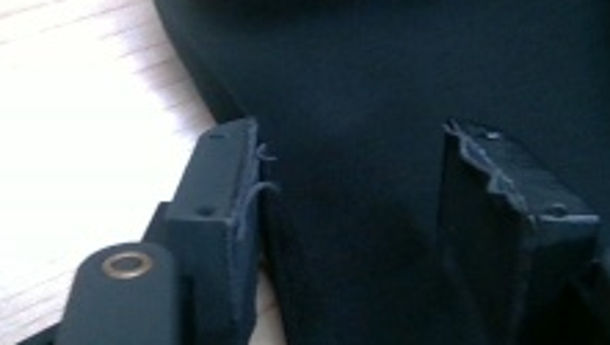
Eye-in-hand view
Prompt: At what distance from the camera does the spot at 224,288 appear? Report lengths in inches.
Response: 3.0in

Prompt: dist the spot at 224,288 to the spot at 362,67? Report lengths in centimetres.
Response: 7.6cm

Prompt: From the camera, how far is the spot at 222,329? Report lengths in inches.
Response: 3.0in

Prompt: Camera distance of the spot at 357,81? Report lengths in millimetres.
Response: 134mm

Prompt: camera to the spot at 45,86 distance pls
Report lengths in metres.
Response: 0.125m

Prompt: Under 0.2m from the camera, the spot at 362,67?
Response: yes

